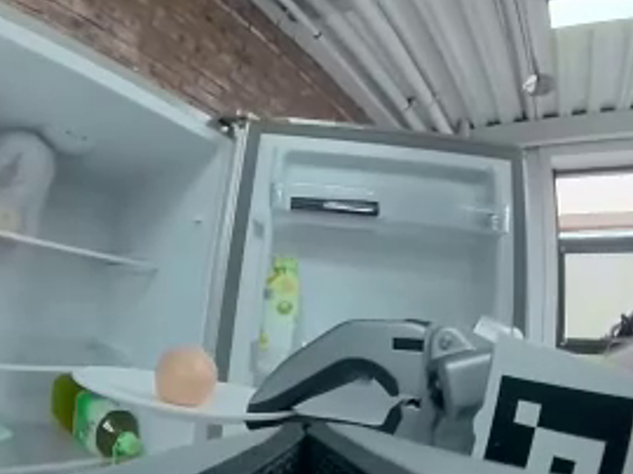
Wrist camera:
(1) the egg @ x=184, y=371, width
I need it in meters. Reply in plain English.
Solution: The egg @ x=184, y=371 has a width of 0.038 meters.
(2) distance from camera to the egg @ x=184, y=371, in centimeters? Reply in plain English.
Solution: The z-distance from the camera to the egg @ x=184, y=371 is 20.5 centimeters.
